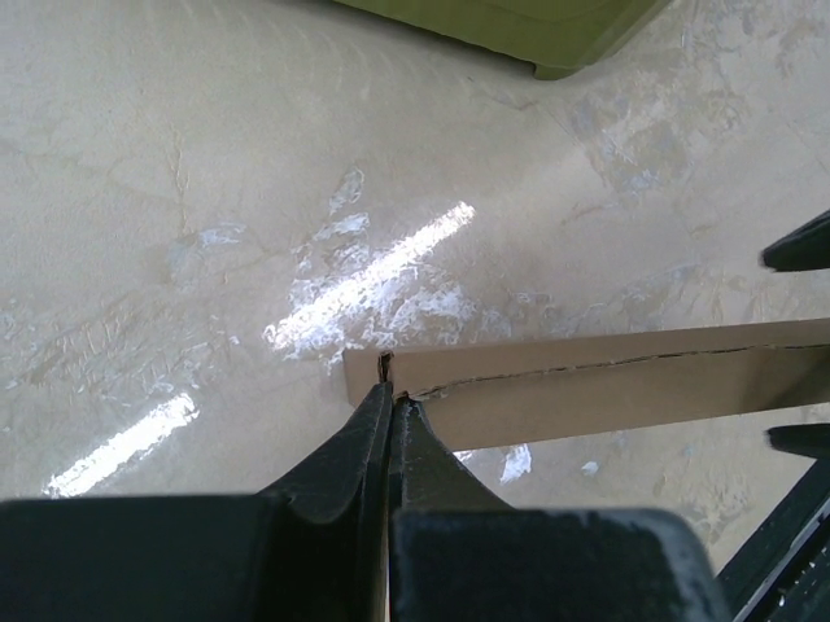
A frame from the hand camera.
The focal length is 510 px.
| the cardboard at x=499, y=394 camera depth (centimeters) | 15.5 |
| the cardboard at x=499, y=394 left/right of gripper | right |
